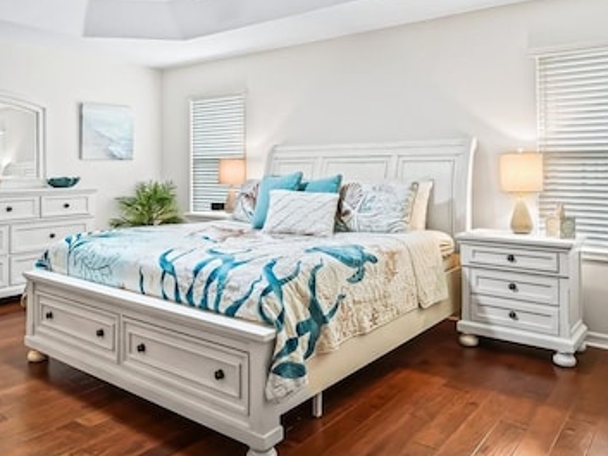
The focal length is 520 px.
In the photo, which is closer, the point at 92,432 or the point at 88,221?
the point at 92,432

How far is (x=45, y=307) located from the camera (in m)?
3.37

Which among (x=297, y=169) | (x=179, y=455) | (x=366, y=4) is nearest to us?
(x=179, y=455)

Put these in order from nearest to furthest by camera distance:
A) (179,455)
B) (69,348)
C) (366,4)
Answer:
(179,455), (69,348), (366,4)

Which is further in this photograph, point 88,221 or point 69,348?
point 88,221

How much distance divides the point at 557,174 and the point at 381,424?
2319 mm

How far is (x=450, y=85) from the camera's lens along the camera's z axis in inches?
167

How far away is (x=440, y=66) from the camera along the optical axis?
4269 millimetres

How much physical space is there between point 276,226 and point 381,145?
52.0 inches

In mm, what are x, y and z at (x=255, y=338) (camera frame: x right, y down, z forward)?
(-205, 455, 2274)

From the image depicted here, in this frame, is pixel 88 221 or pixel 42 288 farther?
pixel 88 221

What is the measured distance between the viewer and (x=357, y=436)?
257 cm

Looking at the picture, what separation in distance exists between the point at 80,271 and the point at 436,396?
7.25 feet

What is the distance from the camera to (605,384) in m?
3.14

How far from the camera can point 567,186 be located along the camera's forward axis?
3804 millimetres

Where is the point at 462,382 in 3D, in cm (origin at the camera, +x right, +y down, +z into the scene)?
(93, 89, 318)

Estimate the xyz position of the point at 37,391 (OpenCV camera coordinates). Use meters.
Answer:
(-1.51, 0.90, 3.06)

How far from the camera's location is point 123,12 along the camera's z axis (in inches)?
186

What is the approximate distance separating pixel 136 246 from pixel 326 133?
247 centimetres

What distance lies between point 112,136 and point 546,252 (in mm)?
4767

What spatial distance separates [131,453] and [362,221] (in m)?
2.17

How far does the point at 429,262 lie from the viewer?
3.59 metres

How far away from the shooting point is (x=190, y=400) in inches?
101
